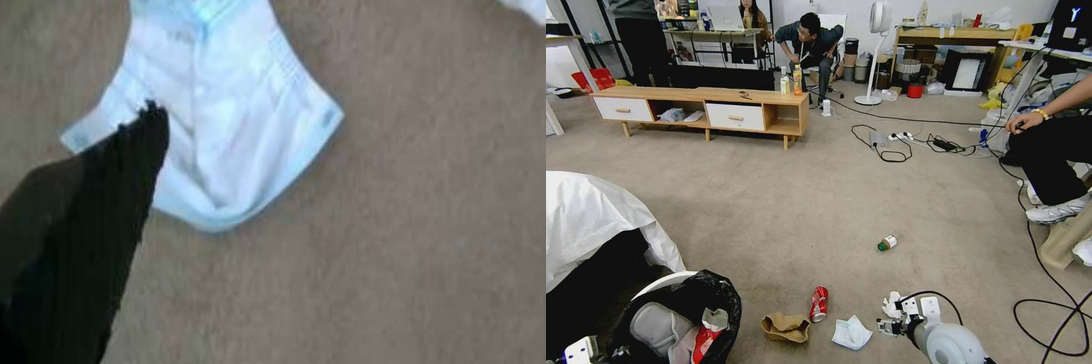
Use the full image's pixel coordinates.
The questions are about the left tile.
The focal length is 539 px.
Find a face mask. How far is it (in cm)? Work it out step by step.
Location: (213, 93)
Edge pixels: (128, 32), (315, 157)
Apparent size = sqrt((315 - 128)**2 + (157 - 32)**2) = 225 px
Physical size ~ 11.6 cm
Depth = focal length * physical size / apparent size = 539 * 11.6 / 225 = 27.8 cm
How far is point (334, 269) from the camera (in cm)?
27.2
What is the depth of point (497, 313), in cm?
26.6
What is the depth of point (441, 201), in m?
0.276
